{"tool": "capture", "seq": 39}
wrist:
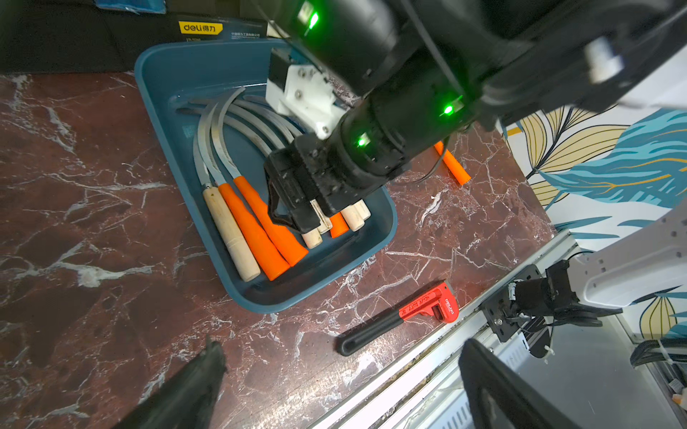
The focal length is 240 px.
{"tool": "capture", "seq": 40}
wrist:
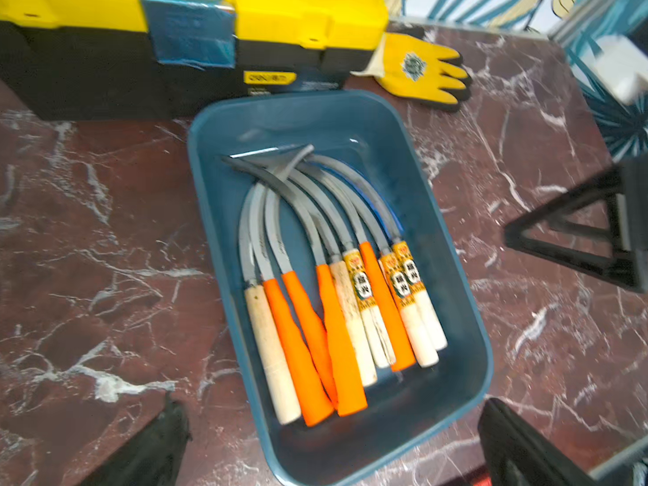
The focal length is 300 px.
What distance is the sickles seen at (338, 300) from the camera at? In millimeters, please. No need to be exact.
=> 334
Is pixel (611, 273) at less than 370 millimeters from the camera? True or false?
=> true
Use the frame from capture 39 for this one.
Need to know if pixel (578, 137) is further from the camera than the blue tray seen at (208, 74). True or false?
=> true
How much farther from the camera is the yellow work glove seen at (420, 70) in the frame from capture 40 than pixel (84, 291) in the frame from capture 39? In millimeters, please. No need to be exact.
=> 215
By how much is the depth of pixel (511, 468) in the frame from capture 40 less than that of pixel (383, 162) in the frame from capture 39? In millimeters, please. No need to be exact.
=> 97
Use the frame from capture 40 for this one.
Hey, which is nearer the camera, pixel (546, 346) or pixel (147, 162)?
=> pixel (147, 162)
